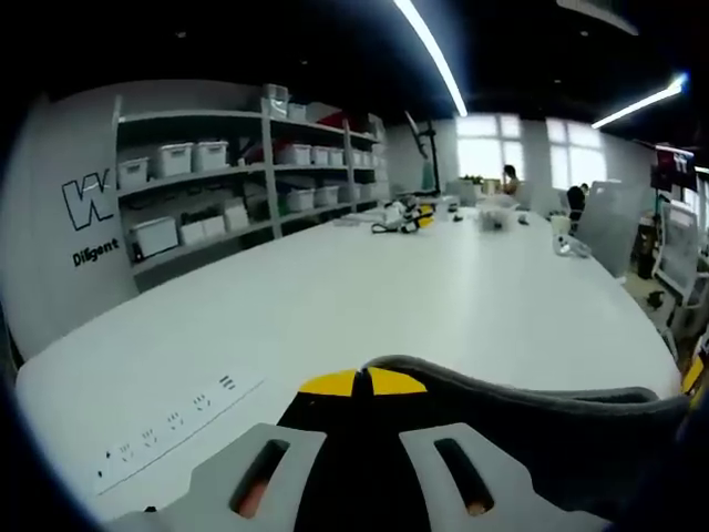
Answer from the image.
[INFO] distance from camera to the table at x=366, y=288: 43.5 centimetres
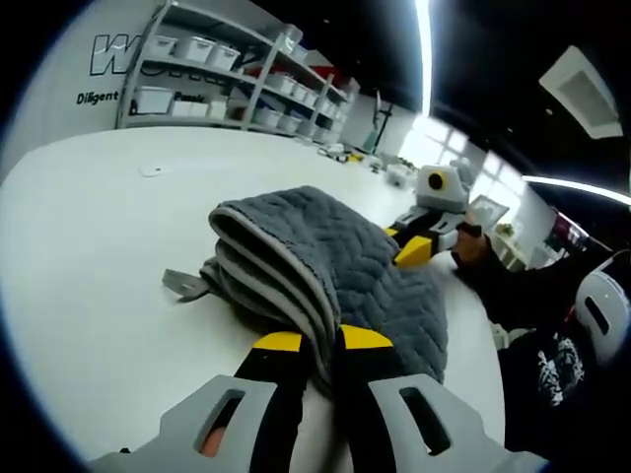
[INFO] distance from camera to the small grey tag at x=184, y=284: 12.7 centimetres
